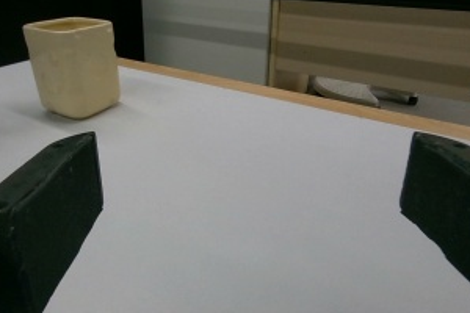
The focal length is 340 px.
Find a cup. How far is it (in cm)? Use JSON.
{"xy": [72, 68], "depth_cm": 38.5}
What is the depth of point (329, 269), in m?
0.218
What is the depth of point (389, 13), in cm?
128.0
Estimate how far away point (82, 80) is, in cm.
39.6
